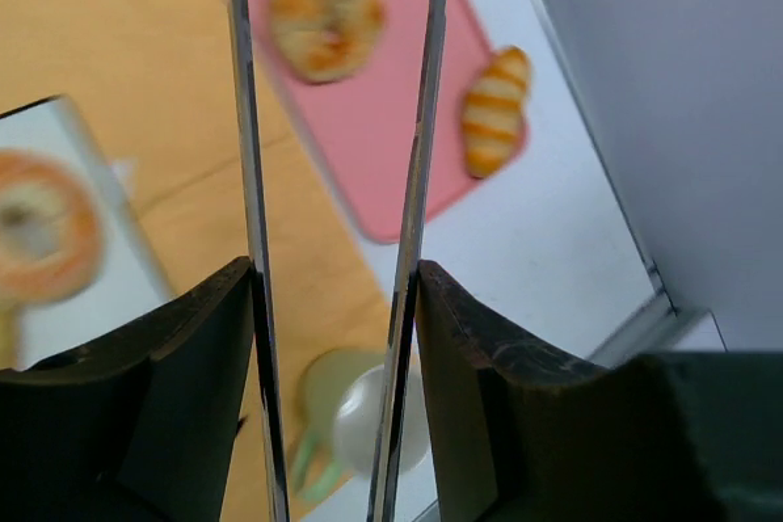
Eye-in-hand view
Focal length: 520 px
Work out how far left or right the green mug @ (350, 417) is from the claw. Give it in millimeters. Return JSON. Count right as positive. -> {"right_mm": 3}
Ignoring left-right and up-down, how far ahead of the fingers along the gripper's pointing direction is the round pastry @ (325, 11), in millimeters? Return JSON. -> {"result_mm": 311}
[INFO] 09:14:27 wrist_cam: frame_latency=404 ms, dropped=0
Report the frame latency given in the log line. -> 404 ms
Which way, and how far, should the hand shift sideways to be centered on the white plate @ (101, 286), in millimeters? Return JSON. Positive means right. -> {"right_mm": -175}
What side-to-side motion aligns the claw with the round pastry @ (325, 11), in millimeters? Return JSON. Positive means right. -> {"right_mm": -19}
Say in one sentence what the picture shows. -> The picture shows a robot gripper above a table with bread-like items on a pink board and a pale board, along with a pale green mug-like object.
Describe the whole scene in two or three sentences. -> Two thin metallic gripper fingers with dark mounts reach over a blurry surface that is part tan and part white. A pink board holds a ring-shaped pastry and a striped, croissant-like piece of bread, and another ring-shaped item sits on a pale board at the left. A pale green object with a handle, which looks like a mug, and a white rounded shape are near the bottom.
